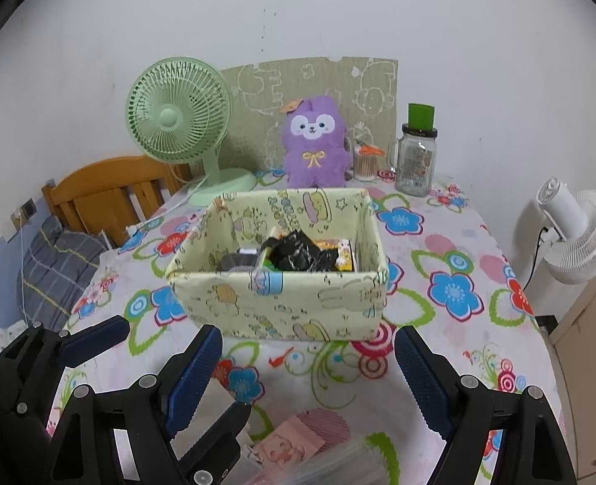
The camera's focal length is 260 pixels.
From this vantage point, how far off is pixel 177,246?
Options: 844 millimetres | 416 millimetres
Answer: 416 millimetres
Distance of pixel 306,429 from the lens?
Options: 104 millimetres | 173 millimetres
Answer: 173 millimetres
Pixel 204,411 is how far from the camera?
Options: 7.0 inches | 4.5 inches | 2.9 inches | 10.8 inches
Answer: 7.0 inches
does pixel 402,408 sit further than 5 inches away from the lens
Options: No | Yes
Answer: Yes
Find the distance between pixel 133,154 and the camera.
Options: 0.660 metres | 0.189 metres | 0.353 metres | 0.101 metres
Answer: 0.660 metres
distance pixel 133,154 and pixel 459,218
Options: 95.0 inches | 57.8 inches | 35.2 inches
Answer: 35.2 inches
